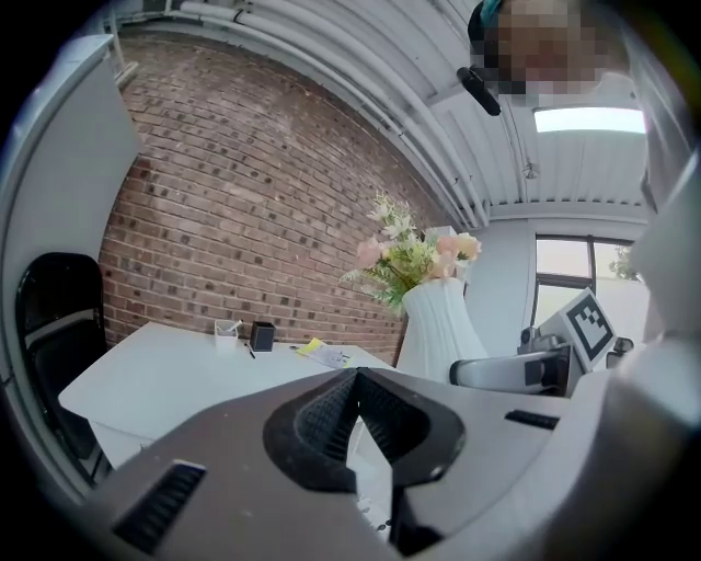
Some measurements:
Figure out whether the surface at (x=320, y=179) or the surface at (x=369, y=158) is nearer the camera. Answer: Should be the surface at (x=320, y=179).
What's the distance between the surface at (x=243, y=221) and the surface at (x=320, y=179)? Answer: About 513mm, straight-line.
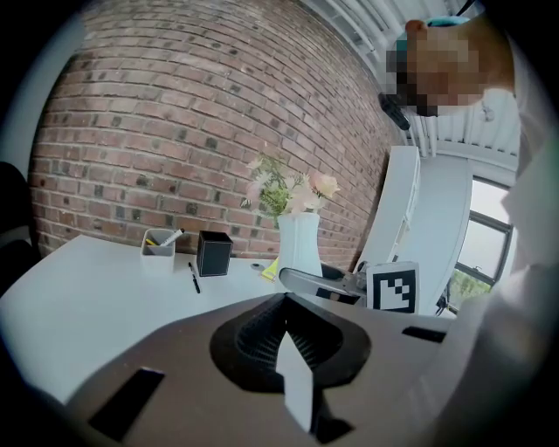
Figure out whether the surface at (x=339, y=202) or the surface at (x=293, y=271) is nearer the camera. Answer: Should be the surface at (x=293, y=271).
What's the distance between the surface at (x=196, y=203) and the surface at (x=292, y=125)? Answer: About 506mm, straight-line.
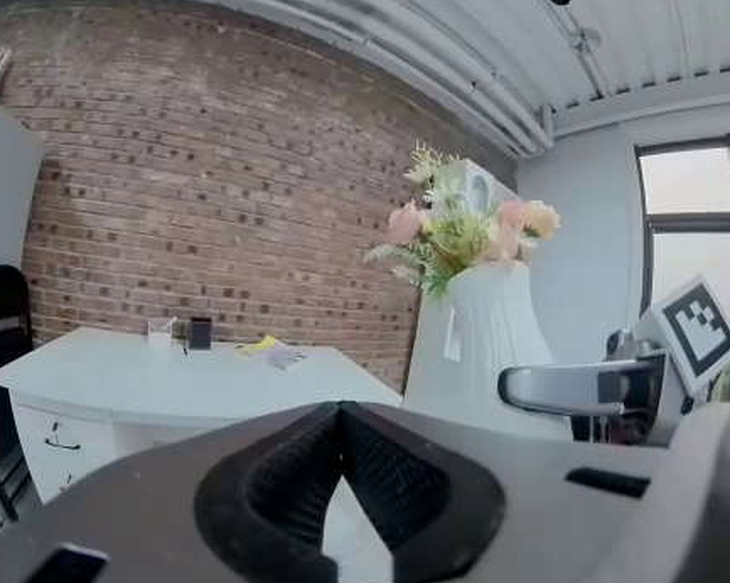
Figure out whether the surface at (x=493, y=320) or the surface at (x=457, y=117) is nearer the camera. Answer: Should be the surface at (x=493, y=320).
What's the distance between the surface at (x=113, y=174) and the surface at (x=132, y=395)? Answer: About 929mm, straight-line.
